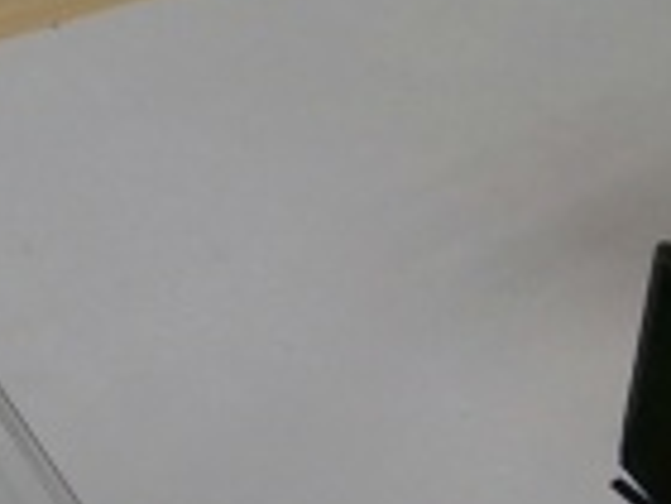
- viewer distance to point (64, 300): 32.5 centimetres.
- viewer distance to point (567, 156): 44.4 centimetres.
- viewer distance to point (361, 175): 40.6 centimetres.
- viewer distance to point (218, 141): 40.1 centimetres.
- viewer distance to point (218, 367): 32.0 centimetres.
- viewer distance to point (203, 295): 34.1 centimetres.
